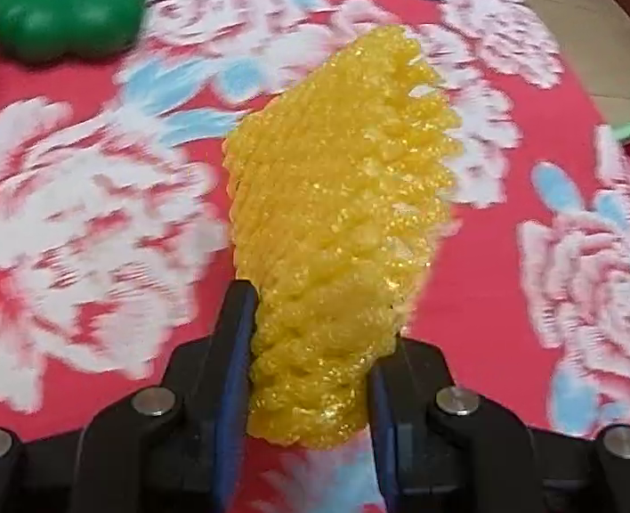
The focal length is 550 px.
depth reading for point (617, 227) ... 11.4 inches
measured depth of point (253, 289) ... 4.6 inches
closer to camera (point (210, 487) vs point (28, 140)) ... point (210, 487)
